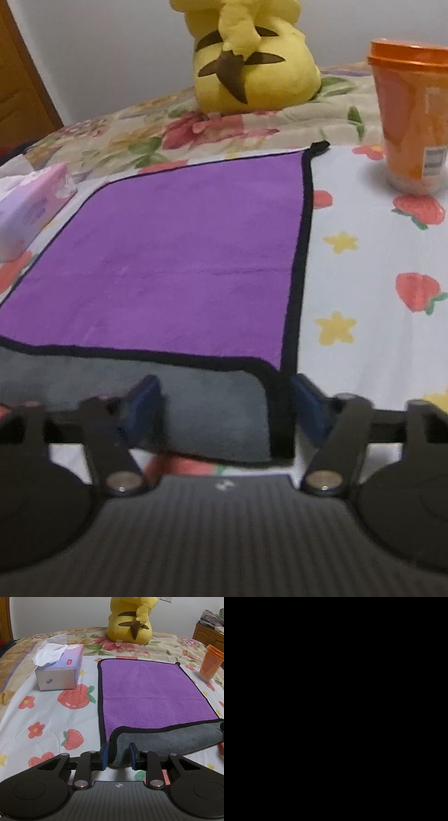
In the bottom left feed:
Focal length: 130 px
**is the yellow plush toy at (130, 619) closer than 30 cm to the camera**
no

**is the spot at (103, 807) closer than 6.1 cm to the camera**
yes

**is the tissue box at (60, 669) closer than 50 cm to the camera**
yes

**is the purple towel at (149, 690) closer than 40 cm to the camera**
yes

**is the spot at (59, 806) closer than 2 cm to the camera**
no

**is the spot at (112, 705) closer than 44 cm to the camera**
yes

